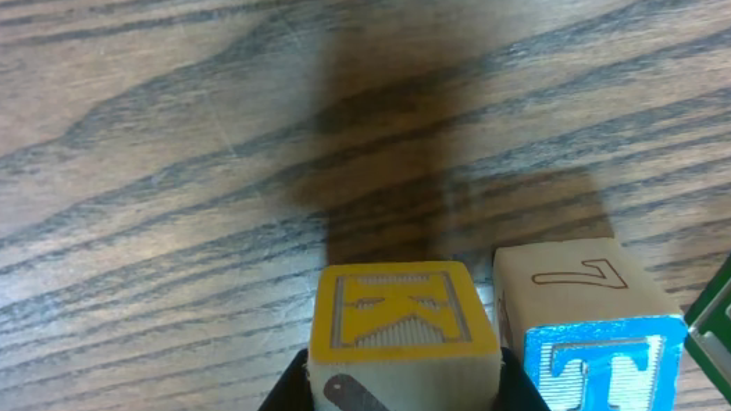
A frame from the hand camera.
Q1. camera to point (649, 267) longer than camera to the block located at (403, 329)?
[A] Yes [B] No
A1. A

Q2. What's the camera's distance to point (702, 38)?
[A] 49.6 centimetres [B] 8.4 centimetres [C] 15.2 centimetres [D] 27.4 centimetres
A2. B

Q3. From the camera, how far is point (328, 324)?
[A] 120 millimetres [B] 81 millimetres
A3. B

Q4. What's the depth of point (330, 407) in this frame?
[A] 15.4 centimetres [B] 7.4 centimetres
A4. B

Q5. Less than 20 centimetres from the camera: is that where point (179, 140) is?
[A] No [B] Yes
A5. B

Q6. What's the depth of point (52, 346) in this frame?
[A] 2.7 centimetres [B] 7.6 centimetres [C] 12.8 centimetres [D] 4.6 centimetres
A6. C

